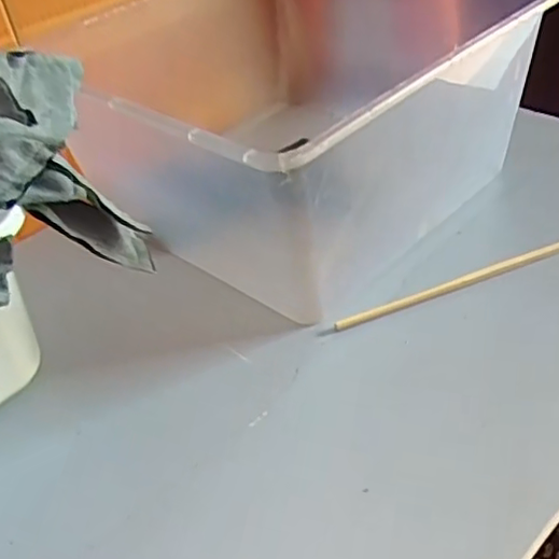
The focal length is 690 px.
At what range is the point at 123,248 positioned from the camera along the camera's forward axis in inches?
17.23

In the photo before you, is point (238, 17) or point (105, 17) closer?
point (105, 17)

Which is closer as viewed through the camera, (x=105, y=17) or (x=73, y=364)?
(x=73, y=364)

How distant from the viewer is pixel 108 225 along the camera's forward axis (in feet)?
1.414

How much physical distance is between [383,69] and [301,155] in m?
0.342

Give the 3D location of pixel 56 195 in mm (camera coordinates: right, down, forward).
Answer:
(-124, -46, 397)

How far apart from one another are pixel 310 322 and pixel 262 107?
29.8cm

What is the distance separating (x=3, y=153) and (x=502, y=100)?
35.0 cm

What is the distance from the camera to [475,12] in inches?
22.06

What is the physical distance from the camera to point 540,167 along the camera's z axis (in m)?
0.567

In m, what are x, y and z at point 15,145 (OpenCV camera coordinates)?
(-0.137, -0.069, 0.373)

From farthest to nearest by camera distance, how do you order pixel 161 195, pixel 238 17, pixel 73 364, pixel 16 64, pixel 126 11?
pixel 238 17, pixel 126 11, pixel 161 195, pixel 73 364, pixel 16 64

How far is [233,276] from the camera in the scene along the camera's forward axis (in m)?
0.497

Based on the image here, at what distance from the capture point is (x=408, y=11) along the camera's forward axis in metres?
0.602

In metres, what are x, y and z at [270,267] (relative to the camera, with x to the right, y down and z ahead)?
(-0.005, -0.007, 0.447)

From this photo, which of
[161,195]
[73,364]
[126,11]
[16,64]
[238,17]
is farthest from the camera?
[238,17]

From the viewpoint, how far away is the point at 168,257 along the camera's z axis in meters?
0.537

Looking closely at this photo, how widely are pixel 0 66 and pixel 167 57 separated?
230 mm

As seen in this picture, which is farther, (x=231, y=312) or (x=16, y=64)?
(x=231, y=312)

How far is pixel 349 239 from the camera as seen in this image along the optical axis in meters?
0.443

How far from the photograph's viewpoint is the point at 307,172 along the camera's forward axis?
1.226ft

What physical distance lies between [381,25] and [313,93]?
0.338 ft

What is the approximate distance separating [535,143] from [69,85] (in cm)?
38.1
